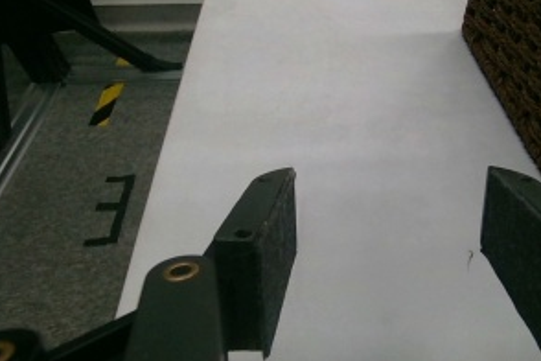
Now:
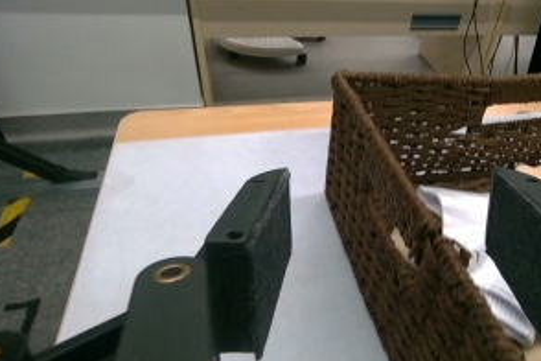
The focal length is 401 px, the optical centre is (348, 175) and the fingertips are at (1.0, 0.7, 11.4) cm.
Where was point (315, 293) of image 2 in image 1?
[456, 129]
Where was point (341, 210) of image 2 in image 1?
[491, 38]
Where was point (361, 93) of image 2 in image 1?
out of view
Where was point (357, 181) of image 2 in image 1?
out of view
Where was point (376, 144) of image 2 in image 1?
out of view
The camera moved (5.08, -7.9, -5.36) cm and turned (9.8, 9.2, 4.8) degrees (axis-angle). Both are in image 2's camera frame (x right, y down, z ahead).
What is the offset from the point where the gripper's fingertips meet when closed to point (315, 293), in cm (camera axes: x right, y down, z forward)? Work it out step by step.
In image 1: (456, 129)
Lens distortion: small
Corrected for the turn = (456, 129) rotated by (-9.8, -9.2, -4.8) degrees = (388, 192)
Shift in y = 192 - 293 = -101 px
Pixels from centre = 192 - 175 = 17 px
Depth = (focal length * move down - pixels from centre * move ahead) / shift = (401 * (-7.9) - 17 * (-5.36)) / (-101) = (-3167.9 - (-91.12)) / (-101) = -3076.78 / (-101) = 30.5 cm
Right of the camera = (x - centre x) * depth / focal length = (315 - 348) * 30.5 / 401 = -2.5 cm
Down from the camera = (y - centre y) * depth / focal length = (293 - 175) * 30.5 / 401 = 9.0 cm
Offset = (right, down, depth) - fingertips = (-2.5, 9.0, 30.5) - (1.0, 0.7, 11.4) = (-3.5, 8.3, 19.1) cm
Between the fingers? no
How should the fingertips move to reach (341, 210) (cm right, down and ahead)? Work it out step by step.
In image 1: (491, 38)
Lens distortion: small
Corrected for the turn = (491, 38) rotated by (-9.8, -9.2, -4.8) degrees = (409, 107)
Shift in y = 107 - 210 = -103 px
Pixels from centre = 107 - 175 = -68 px
Depth = (focal length * move down - pixels from centre * move ahead) / shift = (401 * (-7.9) - (-68) * (-5.36)) / (-103) = (-3167.9 - 364.48) / (-103) = -3532.38 / (-103) = 34.3 cm
Right of the camera = (x - centre x) * depth / focal length = (341 - 348) * 34.3 / 401 = -0.6 cm
Down from the camera = (y - centre y) * depth / focal length = (210 - 175) * 34.3 / 401 = 3.0 cm
Offset = (right, down, depth) - fingertips = (-0.6, 3.0, 34.3) - (1.0, 0.7, 11.4) = (-1.6, 2.3, 22.9) cm
Between the fingers? no
